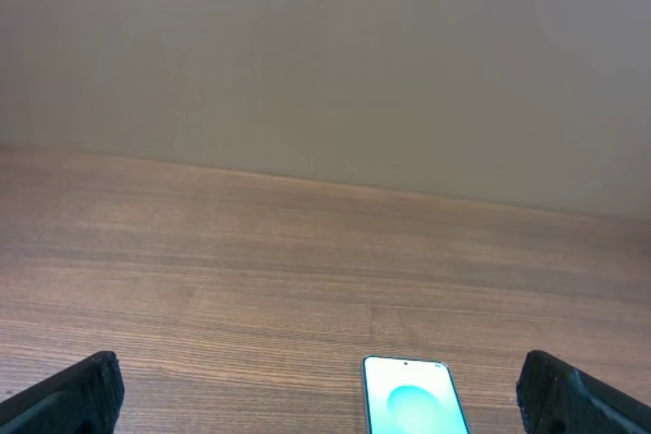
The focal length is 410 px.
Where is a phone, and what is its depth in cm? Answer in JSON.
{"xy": [416, 422], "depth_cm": 27.7}
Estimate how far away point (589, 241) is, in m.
0.578
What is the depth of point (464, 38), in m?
0.531
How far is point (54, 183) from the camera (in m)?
0.498
